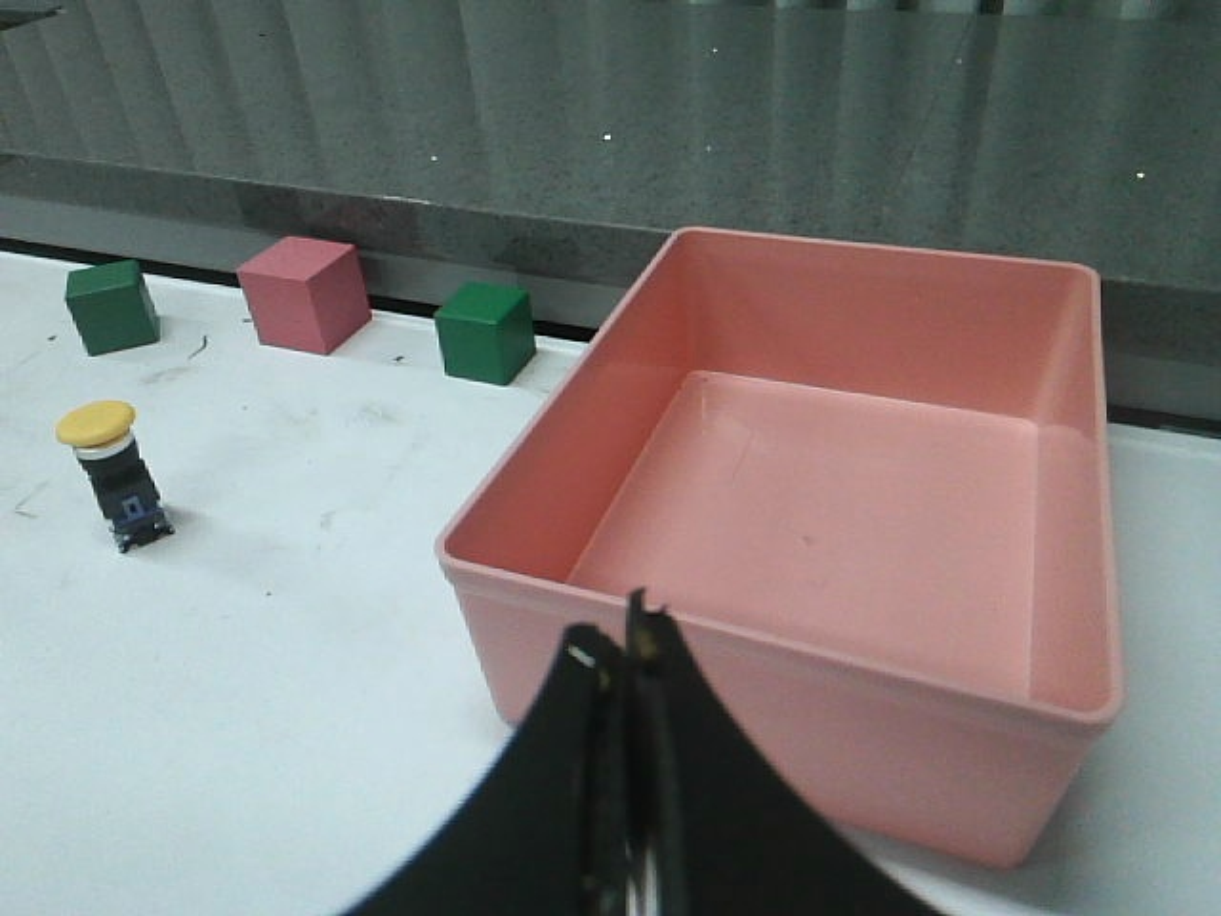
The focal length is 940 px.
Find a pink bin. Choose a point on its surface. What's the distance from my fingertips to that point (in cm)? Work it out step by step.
Where the fingertips would meet: pixel (628, 693), depth ≈ 11.7 cm
Pink bin: pixel (802, 716), depth ≈ 33.4 cm
Forward = object depth − fingertip depth = 33.4 − 11.7 = 21.7 cm
Right of the fingertips ≈ 6.7 cm
Down from the fingertips ≈ 6.7 cm
Distance = √(forward² + right² + down²) = √(21.7² + 6.7² + 6.7²) = 23.7 cm
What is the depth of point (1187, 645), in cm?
43.1
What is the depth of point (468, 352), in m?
0.632
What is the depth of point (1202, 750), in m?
0.388
